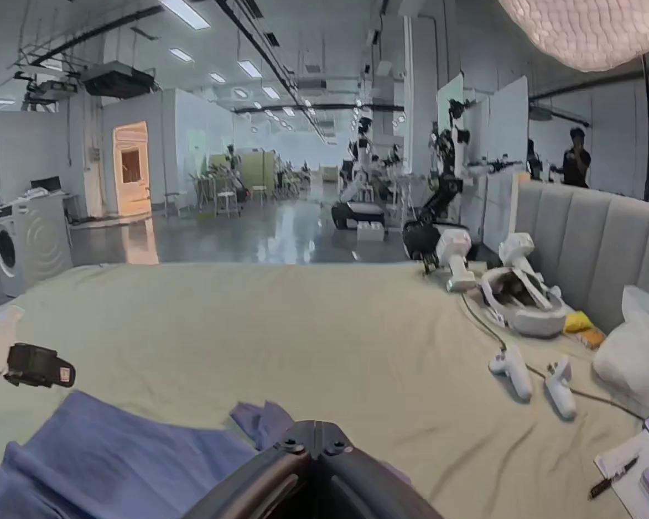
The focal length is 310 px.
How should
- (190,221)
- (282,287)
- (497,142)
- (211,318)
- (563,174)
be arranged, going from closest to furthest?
(211,318) < (282,287) < (497,142) < (563,174) < (190,221)

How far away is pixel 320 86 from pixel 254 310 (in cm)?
804.0

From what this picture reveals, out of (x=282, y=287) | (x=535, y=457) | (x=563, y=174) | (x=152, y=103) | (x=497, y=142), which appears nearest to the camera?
(x=535, y=457)

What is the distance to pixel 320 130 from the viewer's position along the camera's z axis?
7.229m

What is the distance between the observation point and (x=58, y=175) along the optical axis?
5801 mm

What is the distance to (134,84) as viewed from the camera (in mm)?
5603

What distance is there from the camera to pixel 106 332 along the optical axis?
631 millimetres

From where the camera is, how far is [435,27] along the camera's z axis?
501.2 cm

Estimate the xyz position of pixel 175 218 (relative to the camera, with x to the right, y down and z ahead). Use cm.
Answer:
(-294.6, -85.1, 578.2)

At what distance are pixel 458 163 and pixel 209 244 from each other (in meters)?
2.885

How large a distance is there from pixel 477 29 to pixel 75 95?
31.591 ft

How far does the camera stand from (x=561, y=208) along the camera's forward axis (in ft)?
2.606

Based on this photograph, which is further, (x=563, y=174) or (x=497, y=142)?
(x=563, y=174)

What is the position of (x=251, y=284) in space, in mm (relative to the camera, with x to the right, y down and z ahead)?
(-228, 75, 961)

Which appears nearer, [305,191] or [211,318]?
[211,318]

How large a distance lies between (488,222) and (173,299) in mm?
3339

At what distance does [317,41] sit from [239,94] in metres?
2.454

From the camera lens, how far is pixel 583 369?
482mm

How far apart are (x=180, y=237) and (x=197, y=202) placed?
289.1cm

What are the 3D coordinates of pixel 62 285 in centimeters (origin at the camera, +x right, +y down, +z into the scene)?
(-102.2, 7.9, 94.6)

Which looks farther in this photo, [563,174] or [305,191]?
[305,191]

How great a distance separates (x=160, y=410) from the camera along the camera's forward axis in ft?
1.338

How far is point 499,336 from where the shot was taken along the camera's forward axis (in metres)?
0.637
